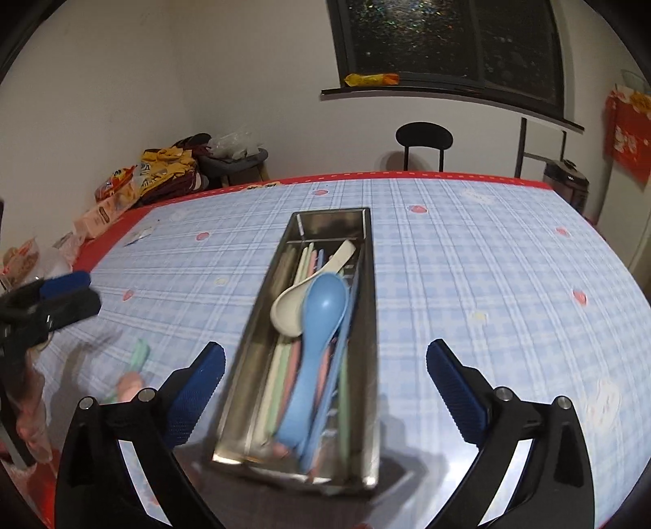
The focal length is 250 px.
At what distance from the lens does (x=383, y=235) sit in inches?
12.41

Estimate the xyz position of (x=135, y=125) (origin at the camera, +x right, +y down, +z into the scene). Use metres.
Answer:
(-0.827, -0.636, 0.723)

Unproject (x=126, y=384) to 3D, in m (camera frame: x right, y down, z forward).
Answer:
(-0.188, 0.108, 0.164)

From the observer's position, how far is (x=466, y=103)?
0.86m

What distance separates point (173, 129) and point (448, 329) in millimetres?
1406

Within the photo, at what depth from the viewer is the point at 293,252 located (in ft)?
0.94

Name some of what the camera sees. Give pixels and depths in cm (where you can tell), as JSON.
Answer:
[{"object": "dark window", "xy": [448, 41]}, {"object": "blue plaid tablecloth", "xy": [488, 261], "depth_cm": 25.0}]

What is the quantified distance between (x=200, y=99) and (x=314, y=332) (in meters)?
1.41

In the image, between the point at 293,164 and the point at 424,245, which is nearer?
the point at 424,245

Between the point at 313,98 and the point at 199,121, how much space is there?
637 mm

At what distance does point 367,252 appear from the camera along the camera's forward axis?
226 millimetres

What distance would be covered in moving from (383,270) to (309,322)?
0.359 feet

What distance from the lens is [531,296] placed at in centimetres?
19.8

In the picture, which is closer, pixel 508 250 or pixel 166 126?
pixel 508 250

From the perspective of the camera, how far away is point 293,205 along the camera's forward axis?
0.42 metres

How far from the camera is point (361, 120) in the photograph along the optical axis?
1.03 m

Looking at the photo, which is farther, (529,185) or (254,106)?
(254,106)

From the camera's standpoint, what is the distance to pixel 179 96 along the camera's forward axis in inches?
36.93
